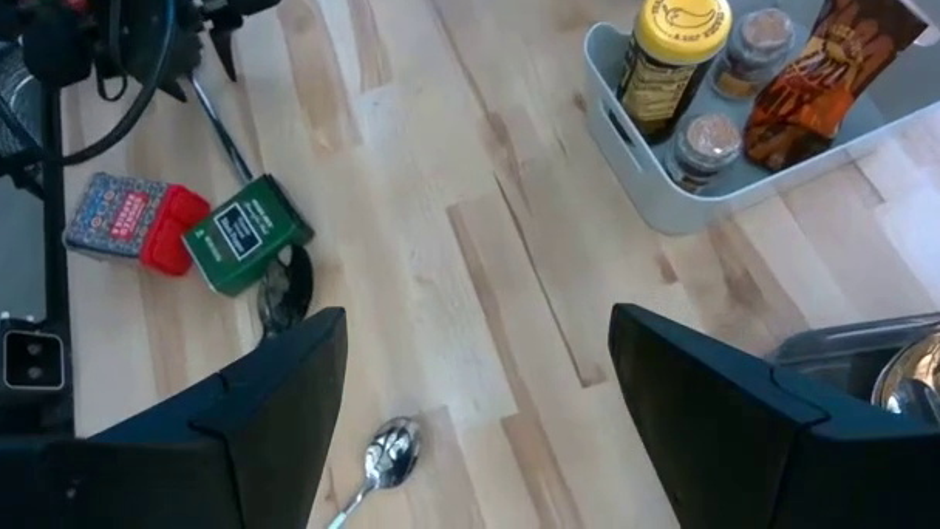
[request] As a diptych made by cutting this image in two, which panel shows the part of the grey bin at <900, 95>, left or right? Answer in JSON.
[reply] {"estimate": "right"}
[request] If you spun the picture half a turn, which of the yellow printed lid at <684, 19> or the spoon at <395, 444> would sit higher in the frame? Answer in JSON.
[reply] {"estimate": "the spoon"}
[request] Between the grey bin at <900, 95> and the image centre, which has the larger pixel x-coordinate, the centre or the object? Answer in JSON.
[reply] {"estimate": "the object"}
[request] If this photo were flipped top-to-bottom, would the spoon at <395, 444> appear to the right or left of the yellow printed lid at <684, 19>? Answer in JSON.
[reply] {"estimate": "left"}
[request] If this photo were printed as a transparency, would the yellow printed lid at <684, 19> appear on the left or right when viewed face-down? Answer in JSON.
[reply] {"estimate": "left"}
